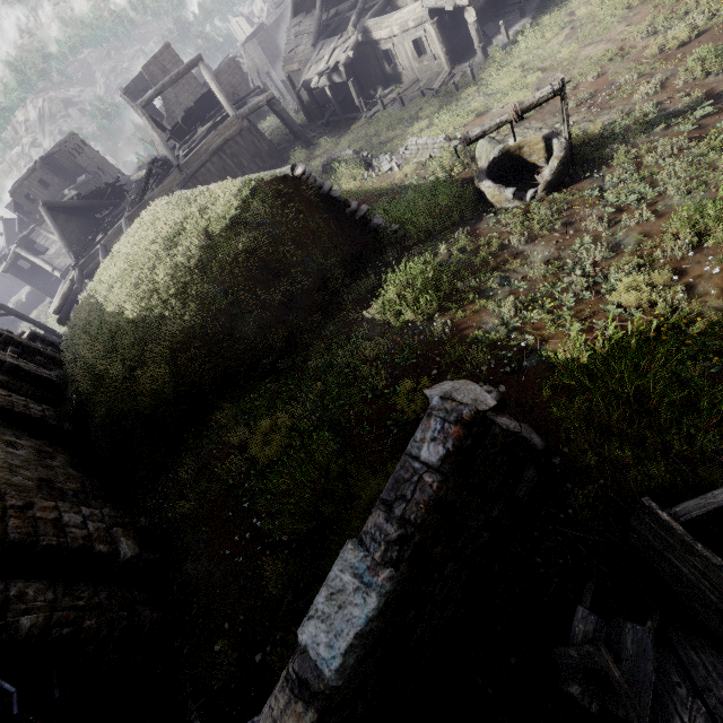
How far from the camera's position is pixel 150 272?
870cm

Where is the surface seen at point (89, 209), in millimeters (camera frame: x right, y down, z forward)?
(-20644, -11545, 27469)

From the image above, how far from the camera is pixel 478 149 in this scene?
408 inches

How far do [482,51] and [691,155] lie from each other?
570 inches

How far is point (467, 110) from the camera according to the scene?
1444 centimetres

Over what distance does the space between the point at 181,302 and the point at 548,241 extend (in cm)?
774

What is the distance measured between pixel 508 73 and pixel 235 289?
50.2ft

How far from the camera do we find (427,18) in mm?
17062

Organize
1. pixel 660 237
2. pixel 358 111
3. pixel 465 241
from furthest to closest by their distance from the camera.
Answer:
1. pixel 358 111
2. pixel 465 241
3. pixel 660 237

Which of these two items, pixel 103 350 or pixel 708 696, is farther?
pixel 103 350

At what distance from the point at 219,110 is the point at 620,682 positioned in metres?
32.8

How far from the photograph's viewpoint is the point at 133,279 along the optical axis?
28.2ft

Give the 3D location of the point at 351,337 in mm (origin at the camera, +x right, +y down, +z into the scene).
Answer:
(-202, -511, 7605)

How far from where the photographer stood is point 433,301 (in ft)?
24.3

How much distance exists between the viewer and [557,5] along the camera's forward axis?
1691 cm

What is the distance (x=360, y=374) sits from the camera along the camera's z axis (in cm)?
679

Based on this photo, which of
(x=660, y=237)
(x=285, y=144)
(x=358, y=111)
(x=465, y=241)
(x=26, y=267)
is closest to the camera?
(x=660, y=237)

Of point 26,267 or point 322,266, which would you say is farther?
point 26,267

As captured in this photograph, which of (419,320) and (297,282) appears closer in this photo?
(419,320)

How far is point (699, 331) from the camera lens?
4641mm

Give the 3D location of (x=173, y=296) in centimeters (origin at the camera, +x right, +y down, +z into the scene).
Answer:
(-409, -141, 785)

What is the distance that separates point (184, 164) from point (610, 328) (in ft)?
79.7

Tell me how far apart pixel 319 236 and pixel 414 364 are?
13.8ft
